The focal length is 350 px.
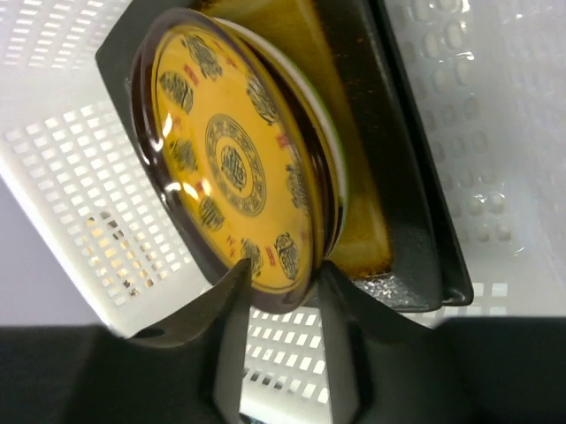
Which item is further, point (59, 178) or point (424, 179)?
point (59, 178)

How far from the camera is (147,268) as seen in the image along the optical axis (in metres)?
0.314

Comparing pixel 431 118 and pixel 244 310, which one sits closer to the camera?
pixel 244 310

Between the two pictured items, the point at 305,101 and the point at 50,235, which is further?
the point at 50,235

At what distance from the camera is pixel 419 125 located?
137 millimetres

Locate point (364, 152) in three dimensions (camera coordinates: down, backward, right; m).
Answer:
(-0.027, -0.150, 0.033)

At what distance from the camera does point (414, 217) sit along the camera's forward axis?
152 mm

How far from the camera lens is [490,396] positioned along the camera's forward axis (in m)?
0.033

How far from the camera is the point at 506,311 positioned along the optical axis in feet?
0.622

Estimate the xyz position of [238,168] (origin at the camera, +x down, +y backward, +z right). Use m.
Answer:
(-0.023, -0.173, -0.024)

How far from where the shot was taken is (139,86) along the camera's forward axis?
7.82 inches

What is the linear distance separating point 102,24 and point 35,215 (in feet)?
0.502

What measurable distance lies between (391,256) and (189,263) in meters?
0.218

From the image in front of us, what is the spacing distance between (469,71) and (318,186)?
83mm

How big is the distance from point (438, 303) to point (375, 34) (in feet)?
0.404

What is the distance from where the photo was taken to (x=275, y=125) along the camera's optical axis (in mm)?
135

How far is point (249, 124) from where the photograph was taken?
150 mm

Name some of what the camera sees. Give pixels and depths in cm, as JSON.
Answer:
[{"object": "brown-yellow plate", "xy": [231, 159], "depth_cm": 17.5}, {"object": "plastic bin", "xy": [80, 177], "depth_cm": 28.2}]
